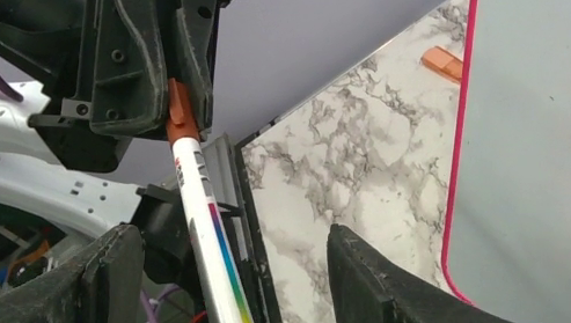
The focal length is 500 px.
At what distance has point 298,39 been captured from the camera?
0.754 metres

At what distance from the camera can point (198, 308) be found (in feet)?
1.927

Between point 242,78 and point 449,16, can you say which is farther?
point 242,78

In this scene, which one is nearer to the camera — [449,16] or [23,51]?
[23,51]

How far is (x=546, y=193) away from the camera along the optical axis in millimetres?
304

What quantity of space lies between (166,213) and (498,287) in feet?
1.041

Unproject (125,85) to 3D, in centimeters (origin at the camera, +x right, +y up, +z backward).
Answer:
(-7.6, 3.6, -23.4)

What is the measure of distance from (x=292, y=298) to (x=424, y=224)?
155 millimetres

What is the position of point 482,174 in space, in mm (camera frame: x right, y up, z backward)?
(132, -9, -347)

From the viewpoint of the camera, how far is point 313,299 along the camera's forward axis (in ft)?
1.672

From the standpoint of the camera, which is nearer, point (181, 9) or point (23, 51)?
point (181, 9)

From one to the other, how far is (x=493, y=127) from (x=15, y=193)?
0.450m

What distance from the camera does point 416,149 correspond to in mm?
562

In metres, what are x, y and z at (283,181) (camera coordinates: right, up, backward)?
(-0.004, -0.026, -0.663)

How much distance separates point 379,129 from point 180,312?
0.332 meters

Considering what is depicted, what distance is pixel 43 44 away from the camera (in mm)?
299

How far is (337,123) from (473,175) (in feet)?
1.093

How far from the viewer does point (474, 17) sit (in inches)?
12.79

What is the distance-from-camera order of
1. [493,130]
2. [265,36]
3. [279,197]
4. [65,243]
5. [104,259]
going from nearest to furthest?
[104,259]
[493,130]
[279,197]
[265,36]
[65,243]

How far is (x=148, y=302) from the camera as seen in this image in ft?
2.126

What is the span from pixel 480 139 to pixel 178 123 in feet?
0.763

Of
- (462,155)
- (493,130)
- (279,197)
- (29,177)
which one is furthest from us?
(279,197)

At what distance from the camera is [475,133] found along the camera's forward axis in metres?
0.345
